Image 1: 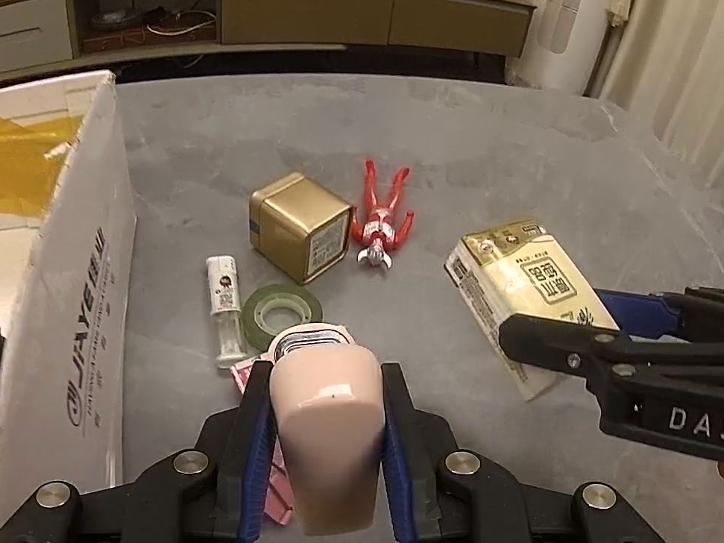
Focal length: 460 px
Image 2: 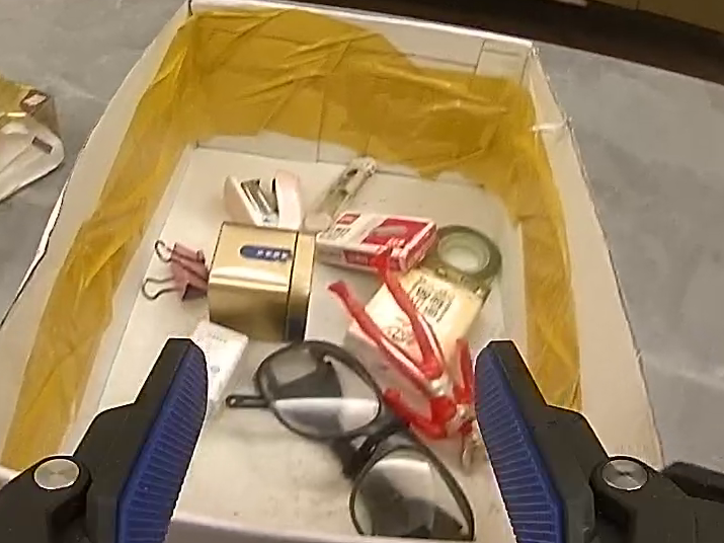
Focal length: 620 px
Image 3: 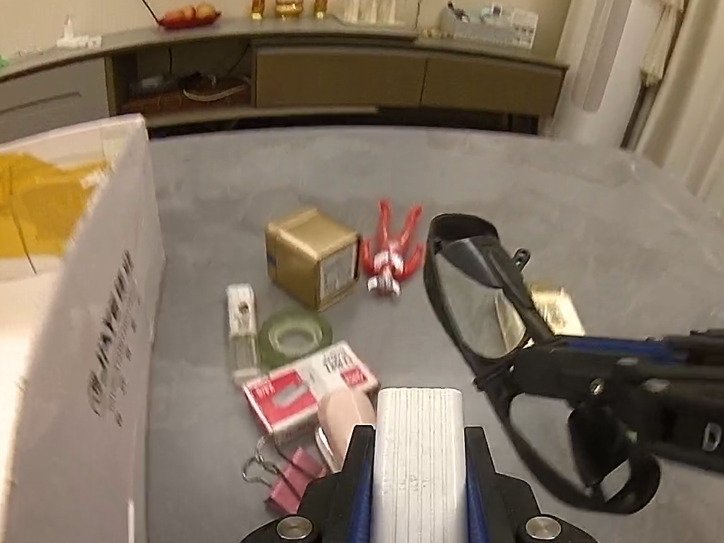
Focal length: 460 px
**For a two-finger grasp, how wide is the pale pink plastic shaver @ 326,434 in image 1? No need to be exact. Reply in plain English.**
The estimated width of the pale pink plastic shaver @ 326,434 in image 1 is 1 inch.

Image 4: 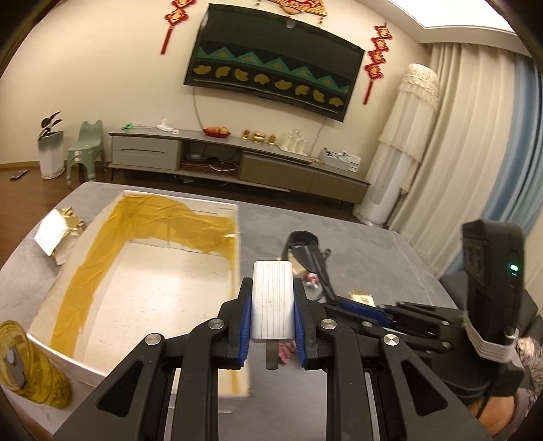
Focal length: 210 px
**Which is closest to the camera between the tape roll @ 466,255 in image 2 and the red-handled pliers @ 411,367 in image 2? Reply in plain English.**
Between the red-handled pliers @ 411,367 in image 2 and the tape roll @ 466,255 in image 2, the nearer to the camera turns out to be the red-handled pliers.

